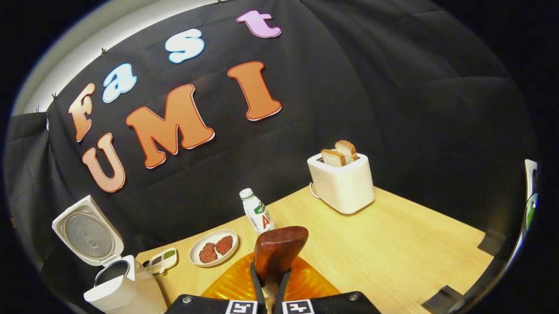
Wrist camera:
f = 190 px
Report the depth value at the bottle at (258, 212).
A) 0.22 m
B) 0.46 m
B)
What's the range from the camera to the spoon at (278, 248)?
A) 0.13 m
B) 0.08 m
B)
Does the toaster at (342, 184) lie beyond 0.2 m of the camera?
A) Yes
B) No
A)
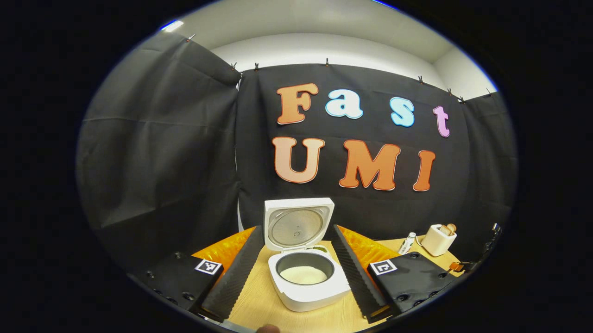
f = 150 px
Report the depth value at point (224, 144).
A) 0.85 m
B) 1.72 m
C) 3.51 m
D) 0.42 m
A)
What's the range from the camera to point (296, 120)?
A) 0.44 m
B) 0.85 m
B)
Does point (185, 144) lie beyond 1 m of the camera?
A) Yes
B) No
B)
